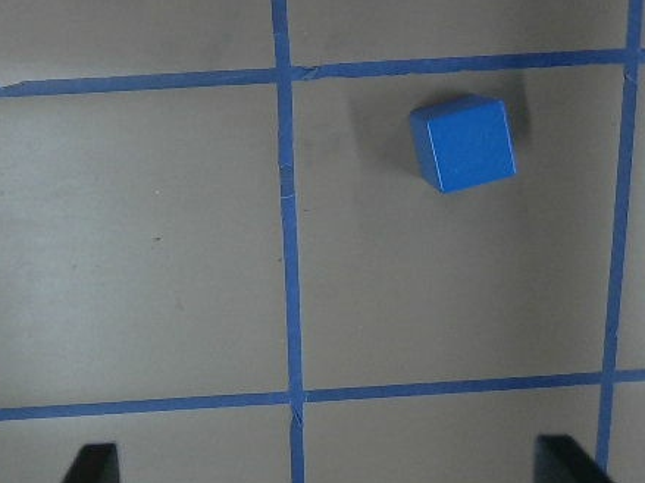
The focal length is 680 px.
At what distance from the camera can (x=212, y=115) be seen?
0.457m

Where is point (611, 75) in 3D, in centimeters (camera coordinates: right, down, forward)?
(19.7, -11.4, 47.8)

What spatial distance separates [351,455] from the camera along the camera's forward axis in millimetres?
541

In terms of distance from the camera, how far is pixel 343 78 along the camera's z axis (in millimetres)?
459

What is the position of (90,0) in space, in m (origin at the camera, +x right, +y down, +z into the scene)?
(-0.151, -0.157, 0.428)

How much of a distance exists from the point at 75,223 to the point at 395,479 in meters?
0.314

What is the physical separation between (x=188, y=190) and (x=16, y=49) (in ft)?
0.479

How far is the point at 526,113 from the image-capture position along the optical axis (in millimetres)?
479

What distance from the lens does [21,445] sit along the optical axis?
1.676 feet

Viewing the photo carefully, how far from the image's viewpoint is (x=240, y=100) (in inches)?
17.96

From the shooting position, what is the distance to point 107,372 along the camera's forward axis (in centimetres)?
50.1

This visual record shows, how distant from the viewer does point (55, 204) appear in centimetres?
46.3

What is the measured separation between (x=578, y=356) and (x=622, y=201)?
0.121m

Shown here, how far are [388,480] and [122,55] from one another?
37.7 centimetres

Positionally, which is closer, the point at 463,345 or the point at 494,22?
the point at 494,22

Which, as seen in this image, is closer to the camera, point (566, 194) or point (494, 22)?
point (494, 22)

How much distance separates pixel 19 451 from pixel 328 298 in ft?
0.861

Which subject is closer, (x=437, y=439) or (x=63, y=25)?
(x=63, y=25)

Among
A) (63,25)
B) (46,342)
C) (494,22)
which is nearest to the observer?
(63,25)

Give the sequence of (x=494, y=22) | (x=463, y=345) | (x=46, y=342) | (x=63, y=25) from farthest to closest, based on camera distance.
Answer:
(x=463, y=345), (x=46, y=342), (x=494, y=22), (x=63, y=25)

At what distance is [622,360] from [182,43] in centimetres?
40.0

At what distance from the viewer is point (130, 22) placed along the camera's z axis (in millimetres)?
435

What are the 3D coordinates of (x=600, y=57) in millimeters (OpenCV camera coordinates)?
(188, -125, 473)
